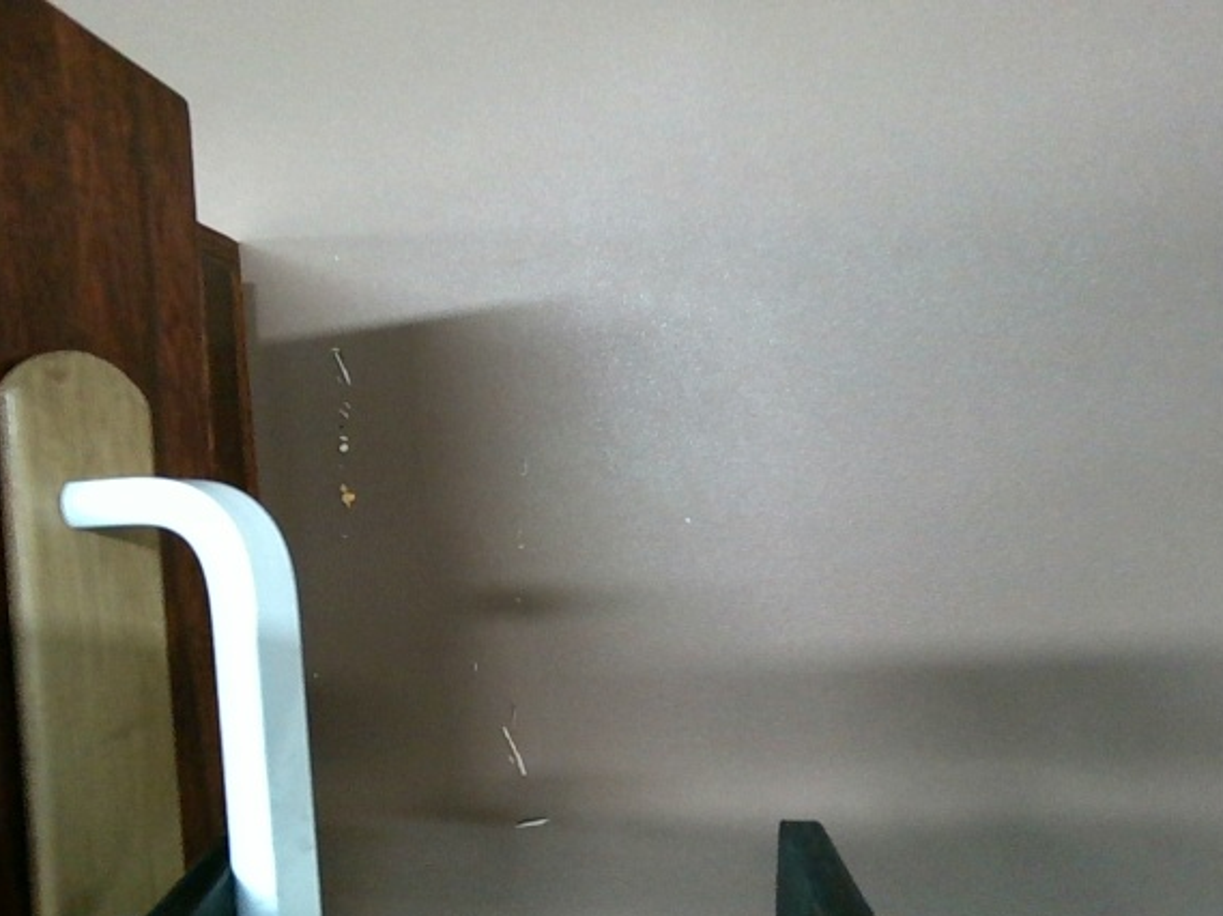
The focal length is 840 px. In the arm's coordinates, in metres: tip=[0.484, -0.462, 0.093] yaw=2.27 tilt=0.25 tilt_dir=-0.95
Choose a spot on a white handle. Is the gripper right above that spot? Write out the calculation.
White handle: pixel (233, 538)
Going straight down, the gripper lands at: (636, 698)
Gap right in the picture ~ -0.031 m
Gap up in the picture ~ 0.064 m
Picture right, in the arm's axes = (cos(yaw), sin(yaw)) = (cos(2.27), sin(2.27)) = (-0.644, 0.765)
Picture up, in the arm's axes = (-sin(yaw), cos(yaw)) = (-0.765, -0.644)
Move = gap right * picture right + gap up * picture up = -0.031 * (-0.644, 0.765) + 0.064 * (-0.765, -0.644) = (-0.029, -0.065) m
New position = tip + move = (0.484, -0.462) + (-0.029, -0.065) = (0.455, -0.527) m
Distance to move = sqrt((-0.029)**2 + (-0.065)**2) = 0.071 m
Lined up (within 0.02 m)? 0.071 >= 0.02, so no
